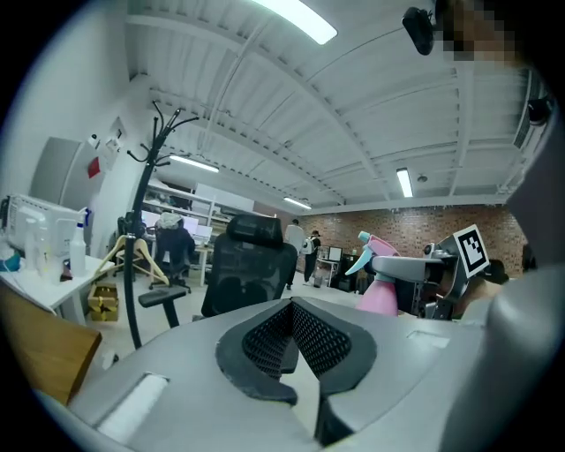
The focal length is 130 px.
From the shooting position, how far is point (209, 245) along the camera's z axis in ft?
7.810

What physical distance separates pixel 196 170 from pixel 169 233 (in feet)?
7.870

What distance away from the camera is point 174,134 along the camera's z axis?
74.11 inches

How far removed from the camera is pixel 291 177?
324.3 cm

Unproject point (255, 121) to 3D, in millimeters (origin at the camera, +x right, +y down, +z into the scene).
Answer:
(-437, -1609, 1702)

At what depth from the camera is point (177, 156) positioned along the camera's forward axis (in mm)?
2007

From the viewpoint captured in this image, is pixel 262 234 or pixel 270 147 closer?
pixel 262 234

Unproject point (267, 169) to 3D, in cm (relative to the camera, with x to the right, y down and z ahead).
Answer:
(-39.7, -138.5, 308.0)

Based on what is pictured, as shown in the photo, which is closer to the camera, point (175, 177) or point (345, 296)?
point (345, 296)

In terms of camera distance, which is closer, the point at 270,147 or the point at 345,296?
the point at 270,147

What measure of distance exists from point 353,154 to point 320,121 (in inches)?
35.74

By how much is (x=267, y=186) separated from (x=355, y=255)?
311.1cm

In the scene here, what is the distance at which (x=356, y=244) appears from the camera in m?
3.251

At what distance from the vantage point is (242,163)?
2.929 m

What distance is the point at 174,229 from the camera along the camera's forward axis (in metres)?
1.456

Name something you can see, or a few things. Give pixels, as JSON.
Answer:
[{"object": "bottle", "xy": [381, 292]}]

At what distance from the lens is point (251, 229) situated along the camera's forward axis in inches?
29.27

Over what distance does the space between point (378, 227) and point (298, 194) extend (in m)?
2.455
